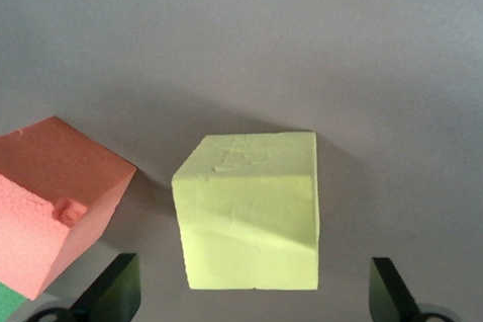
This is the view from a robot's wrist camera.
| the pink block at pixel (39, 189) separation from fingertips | 4 in |
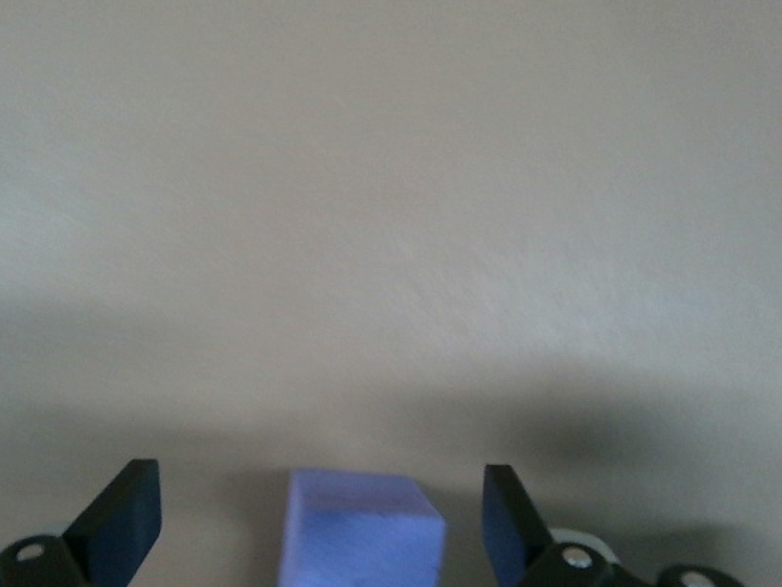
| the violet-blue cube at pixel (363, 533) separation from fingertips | 2 in |
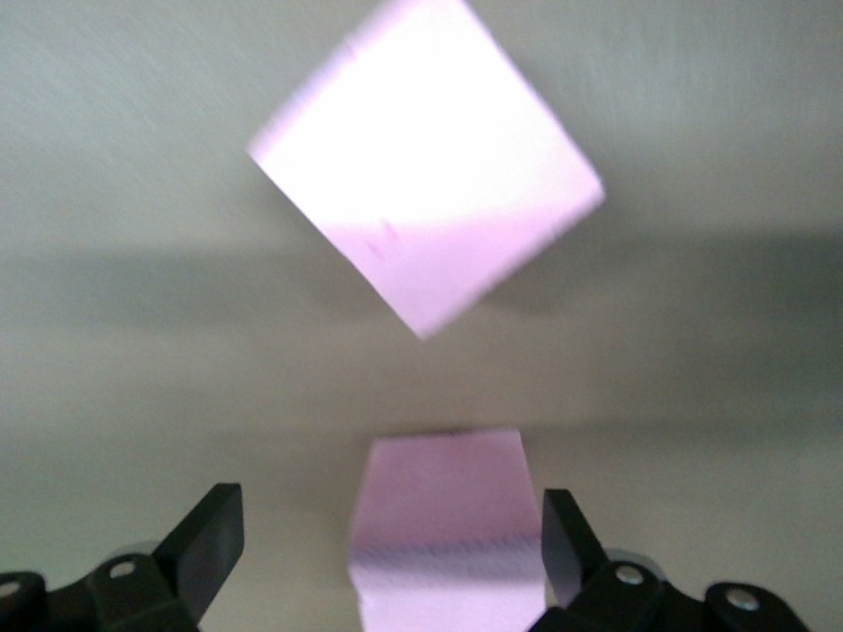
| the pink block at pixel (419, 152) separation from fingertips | 4 in |
